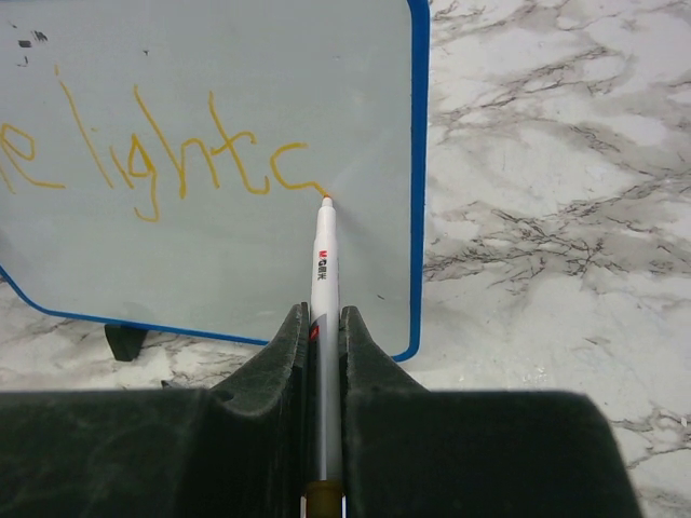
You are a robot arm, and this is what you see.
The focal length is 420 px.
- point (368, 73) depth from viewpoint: 14.6 centimeters
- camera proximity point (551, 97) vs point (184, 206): Point (184, 206)
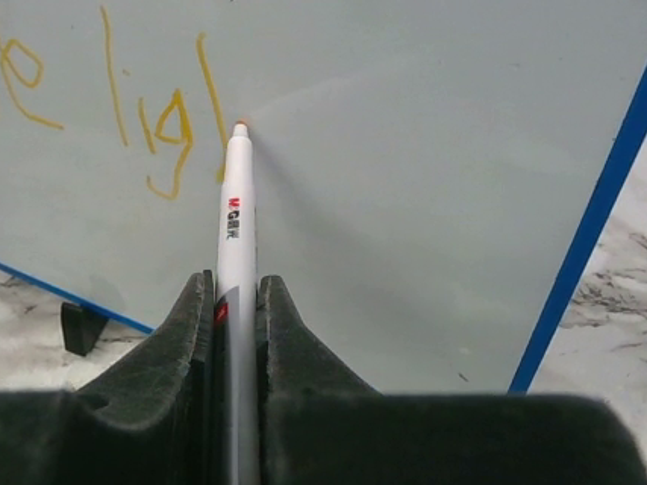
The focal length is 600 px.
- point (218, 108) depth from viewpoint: 19.2 centimeters
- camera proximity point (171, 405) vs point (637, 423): Point (171, 405)
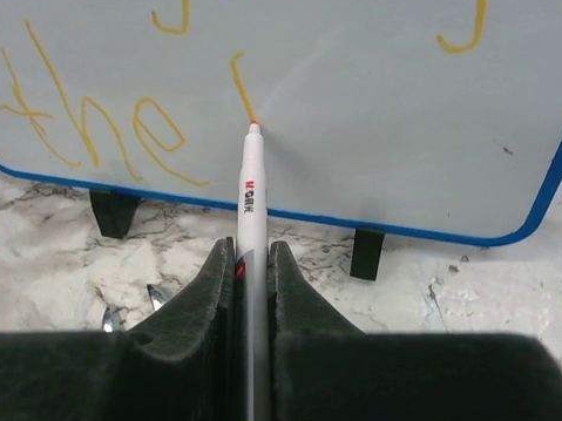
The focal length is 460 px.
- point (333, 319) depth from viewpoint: 8.7 centimeters
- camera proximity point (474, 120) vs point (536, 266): Point (474, 120)
